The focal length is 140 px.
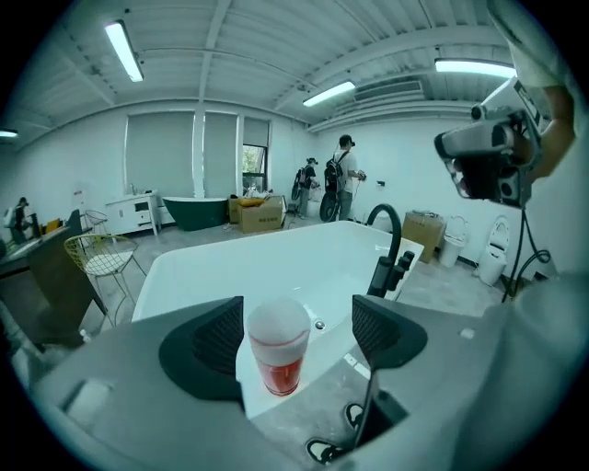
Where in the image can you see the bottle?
(278,350)

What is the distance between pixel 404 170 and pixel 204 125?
4.210 m

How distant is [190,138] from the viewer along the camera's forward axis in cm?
209.5

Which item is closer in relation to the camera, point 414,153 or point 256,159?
point 414,153

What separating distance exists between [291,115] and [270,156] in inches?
48.89

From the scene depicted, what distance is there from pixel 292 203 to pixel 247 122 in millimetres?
2400

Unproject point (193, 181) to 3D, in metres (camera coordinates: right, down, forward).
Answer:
(-2.161, -1.125, 2.451)

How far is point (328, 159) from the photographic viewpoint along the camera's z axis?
364.0 centimetres

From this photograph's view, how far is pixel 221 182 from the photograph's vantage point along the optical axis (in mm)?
2843

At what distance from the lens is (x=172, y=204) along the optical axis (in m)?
1.855

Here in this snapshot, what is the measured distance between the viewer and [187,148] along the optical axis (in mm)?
2143

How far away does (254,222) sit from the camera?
2.290 m

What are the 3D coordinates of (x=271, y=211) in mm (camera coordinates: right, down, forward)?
(-414, -407, 2347)

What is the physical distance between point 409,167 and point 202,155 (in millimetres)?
4216

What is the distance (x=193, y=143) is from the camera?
7.114 ft

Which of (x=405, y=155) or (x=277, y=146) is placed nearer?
(x=405, y=155)

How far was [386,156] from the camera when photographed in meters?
2.433
